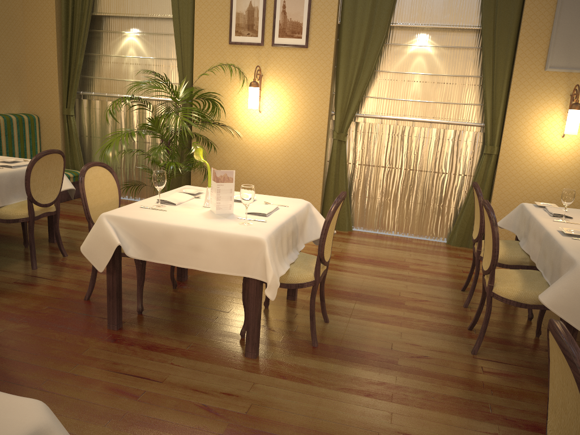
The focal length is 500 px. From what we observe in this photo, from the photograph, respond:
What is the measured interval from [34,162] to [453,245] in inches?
166

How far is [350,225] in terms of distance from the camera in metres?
5.88

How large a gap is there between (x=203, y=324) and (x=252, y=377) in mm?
694

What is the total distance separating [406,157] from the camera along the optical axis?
18.6ft

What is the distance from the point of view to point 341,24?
5416 millimetres

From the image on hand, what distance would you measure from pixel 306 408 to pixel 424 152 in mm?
3793

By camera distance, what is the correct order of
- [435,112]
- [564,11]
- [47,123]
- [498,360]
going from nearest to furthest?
[498,360] < [564,11] < [435,112] < [47,123]

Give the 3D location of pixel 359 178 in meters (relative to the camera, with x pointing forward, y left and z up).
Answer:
(5.84, -0.81, 0.46)

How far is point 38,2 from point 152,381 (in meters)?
5.59

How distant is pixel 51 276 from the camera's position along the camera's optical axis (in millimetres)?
3928

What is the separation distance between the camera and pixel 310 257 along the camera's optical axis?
3268 mm

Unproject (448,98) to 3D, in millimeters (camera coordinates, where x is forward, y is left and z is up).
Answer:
(5458, -1720, 1295)

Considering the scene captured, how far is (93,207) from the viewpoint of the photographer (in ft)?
11.3

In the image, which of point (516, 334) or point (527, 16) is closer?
point (516, 334)

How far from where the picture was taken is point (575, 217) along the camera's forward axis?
3808 millimetres

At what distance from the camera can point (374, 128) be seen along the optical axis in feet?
18.7

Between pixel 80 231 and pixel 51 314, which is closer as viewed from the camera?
pixel 51 314

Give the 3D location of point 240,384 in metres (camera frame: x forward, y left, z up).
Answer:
(2.66, 0.26, -0.89)

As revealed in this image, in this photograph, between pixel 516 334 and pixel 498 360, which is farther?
pixel 516 334

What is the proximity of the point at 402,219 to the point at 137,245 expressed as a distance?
11.9ft

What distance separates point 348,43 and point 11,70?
4.18 meters

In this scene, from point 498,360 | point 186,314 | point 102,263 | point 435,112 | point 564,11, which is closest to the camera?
point 102,263

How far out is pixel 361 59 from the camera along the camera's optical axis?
5400 millimetres
